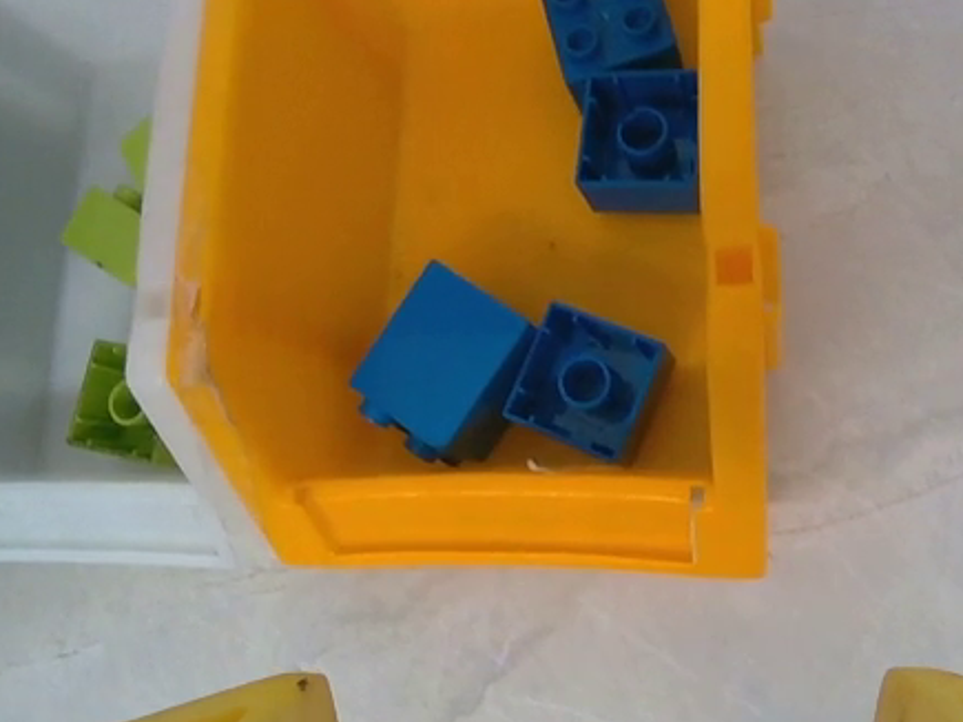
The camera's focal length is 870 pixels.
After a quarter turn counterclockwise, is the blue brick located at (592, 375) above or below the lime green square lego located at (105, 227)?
above
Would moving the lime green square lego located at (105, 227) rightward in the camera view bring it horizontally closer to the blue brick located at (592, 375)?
yes
